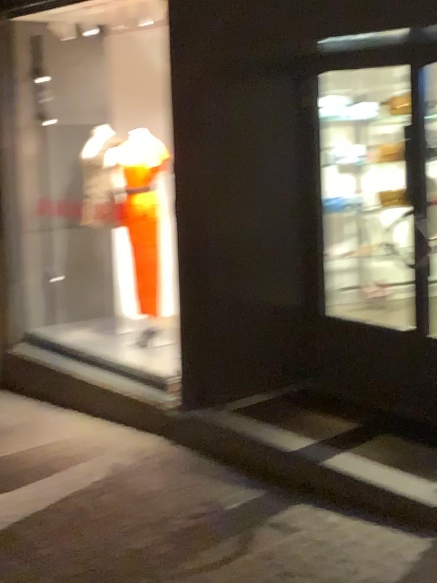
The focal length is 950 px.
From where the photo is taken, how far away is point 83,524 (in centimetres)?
481

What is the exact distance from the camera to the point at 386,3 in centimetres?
456

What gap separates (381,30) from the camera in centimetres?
465

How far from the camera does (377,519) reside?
449 cm

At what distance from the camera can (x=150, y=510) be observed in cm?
489
